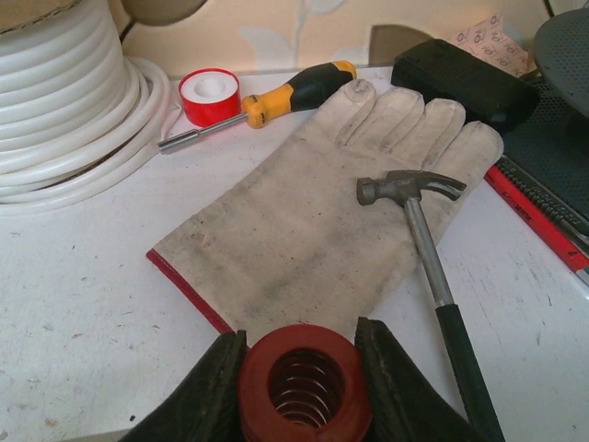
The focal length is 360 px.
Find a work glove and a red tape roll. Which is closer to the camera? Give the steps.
Work glove: pixel (287, 250), depth: about 21.7 cm
Red tape roll: pixel (209, 91), depth: about 29.9 cm
Depths: 21.7 < 29.9
Closer to the camera: work glove
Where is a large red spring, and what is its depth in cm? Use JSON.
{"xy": [301, 389], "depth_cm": 9.8}
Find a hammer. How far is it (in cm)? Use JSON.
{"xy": [401, 186], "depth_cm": 22.1}
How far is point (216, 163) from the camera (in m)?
0.279
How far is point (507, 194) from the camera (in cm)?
25.8
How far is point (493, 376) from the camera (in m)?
0.192
